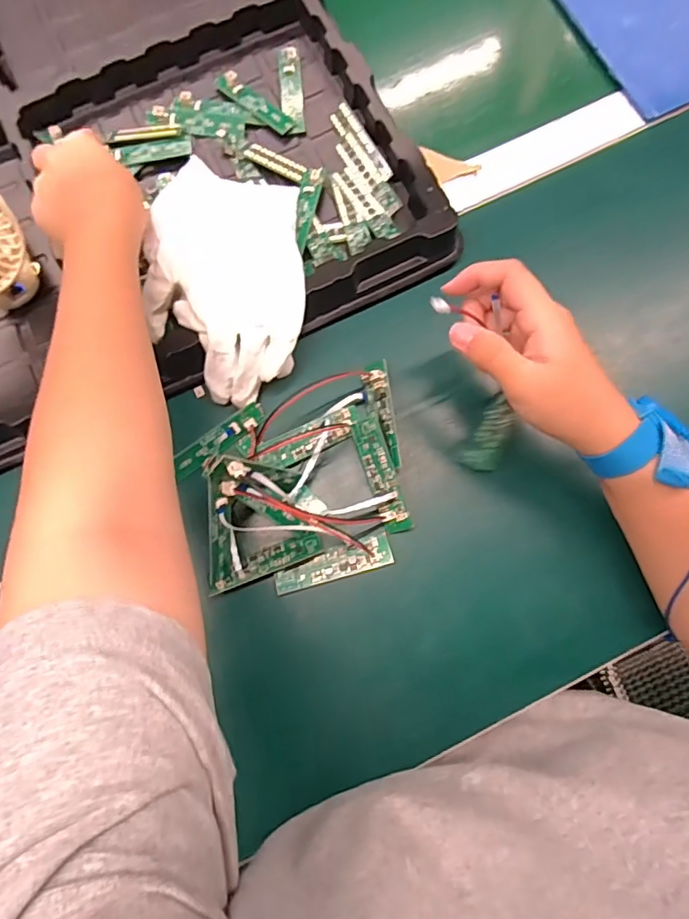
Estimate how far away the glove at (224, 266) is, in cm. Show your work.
Edge pixels: (229, 179), (221, 405)
Physical size: about 16.8 cm
Size in pixels = sqrt((229 - 221)^2 + (405 - 179)^2) = 226 px
Focal length: about 520 px
Distance from the camera = focal length * physical size / size in pixels = 520 * 16.8 / 226 = 38.7 cm
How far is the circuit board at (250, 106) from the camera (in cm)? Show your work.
Edge pixels: (219, 76), (289, 133)
Physical size: about 7.6 cm
Size in pixels = sqrt((289 - 219)^2 + (133 - 76)^2) = 90 px
Distance from the camera = focal length * physical size / size in pixels = 520 * 7.6 / 90 = 43.9 cm
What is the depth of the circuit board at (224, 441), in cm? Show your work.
Edge pixels: (177, 477), (264, 416)
Physical size: about 7.9 cm
Size in pixels = sqrt((264 - 177)^2 + (477 - 416)^2) = 106 px
Distance from the camera = focal length * physical size / size in pixels = 520 * 7.9 / 106 = 38.8 cm
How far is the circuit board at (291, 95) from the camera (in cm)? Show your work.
Edge pixels: (287, 46), (294, 134)
Physical size: about 7.5 cm
Size in pixels = sqrt((294 - 287)^2 + (134 - 46)^2) = 88 px
Distance from the camera = focal length * physical size / size in pixels = 520 * 7.5 / 88 = 44.3 cm
